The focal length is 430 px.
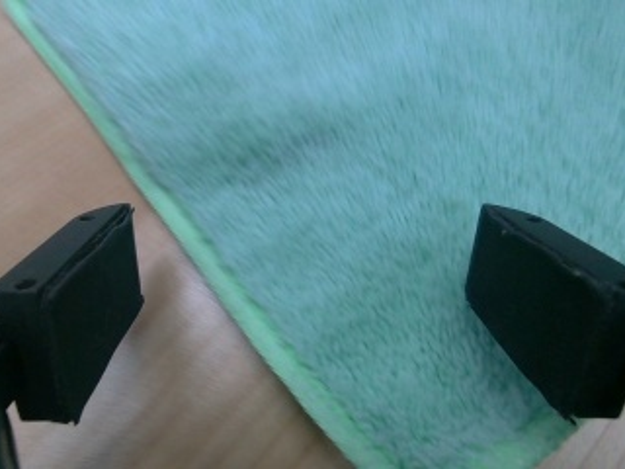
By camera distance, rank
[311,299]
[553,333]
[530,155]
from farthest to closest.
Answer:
[530,155], [311,299], [553,333]

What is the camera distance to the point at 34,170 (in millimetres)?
116

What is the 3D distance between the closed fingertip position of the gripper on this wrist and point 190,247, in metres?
0.034

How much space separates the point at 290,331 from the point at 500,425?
0.049 m

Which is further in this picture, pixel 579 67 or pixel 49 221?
pixel 579 67

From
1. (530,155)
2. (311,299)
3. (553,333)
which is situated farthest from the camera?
(530,155)

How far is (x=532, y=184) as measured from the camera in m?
0.117

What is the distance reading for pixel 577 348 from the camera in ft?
0.236

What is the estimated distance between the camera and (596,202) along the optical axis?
116mm

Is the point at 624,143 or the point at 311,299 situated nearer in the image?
the point at 311,299

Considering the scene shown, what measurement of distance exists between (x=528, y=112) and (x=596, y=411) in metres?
0.087

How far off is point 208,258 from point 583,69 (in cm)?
13.0

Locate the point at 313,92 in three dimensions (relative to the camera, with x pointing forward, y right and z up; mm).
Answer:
(134, 0, 45)

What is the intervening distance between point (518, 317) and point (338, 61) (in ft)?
0.313

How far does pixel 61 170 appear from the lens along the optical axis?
11.7 cm

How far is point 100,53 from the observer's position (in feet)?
0.436

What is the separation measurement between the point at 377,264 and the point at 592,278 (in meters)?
0.044

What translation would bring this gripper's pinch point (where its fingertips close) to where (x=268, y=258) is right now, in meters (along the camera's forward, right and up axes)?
(0.001, -0.012, -0.004)

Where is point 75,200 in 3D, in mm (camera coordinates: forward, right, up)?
(114, -67, 10)

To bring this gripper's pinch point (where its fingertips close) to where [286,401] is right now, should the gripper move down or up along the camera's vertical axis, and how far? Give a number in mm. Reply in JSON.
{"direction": "down", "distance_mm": 38}

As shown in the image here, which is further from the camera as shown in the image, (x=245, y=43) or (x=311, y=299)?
(x=245, y=43)

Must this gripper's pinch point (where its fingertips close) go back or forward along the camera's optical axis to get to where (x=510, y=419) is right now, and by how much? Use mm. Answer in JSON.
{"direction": "back", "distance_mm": 19}

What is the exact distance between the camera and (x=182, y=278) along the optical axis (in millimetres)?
109

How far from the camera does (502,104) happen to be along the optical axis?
5.10 inches

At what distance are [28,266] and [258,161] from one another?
0.232 ft

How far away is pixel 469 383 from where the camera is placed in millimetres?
95

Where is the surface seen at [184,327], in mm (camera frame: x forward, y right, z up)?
(105, -32, -23)
